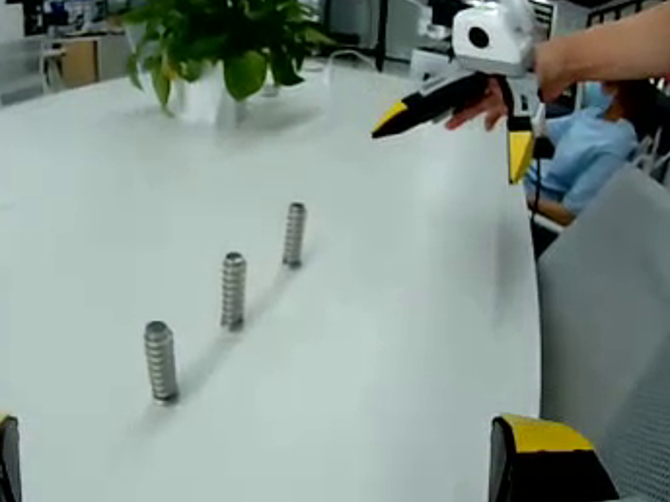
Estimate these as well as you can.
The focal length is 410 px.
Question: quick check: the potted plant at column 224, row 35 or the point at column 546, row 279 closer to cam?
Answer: the point at column 546, row 279

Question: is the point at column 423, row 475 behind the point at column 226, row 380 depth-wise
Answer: no

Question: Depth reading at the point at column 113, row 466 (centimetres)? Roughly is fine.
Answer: 18 cm

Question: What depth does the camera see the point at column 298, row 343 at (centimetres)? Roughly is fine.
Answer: 29 cm

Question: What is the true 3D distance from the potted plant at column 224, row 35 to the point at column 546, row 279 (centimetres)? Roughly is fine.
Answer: 58 cm

